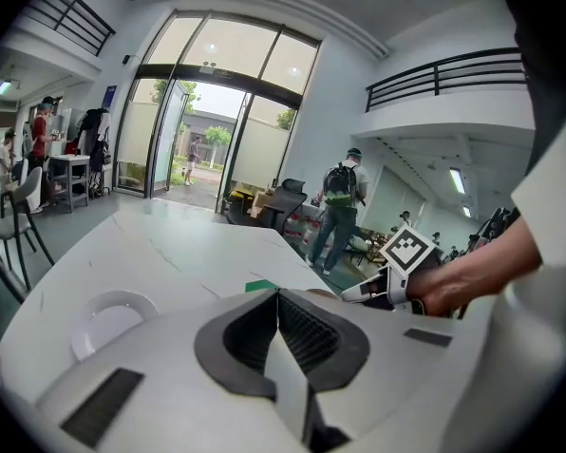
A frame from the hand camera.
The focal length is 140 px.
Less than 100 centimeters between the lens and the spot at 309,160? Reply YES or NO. NO.
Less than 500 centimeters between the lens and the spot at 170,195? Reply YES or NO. YES.
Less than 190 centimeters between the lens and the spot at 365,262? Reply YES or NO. NO.
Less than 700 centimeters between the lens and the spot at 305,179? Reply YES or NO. YES.
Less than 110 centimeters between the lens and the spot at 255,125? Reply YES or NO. NO.
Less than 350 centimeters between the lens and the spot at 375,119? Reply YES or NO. YES.
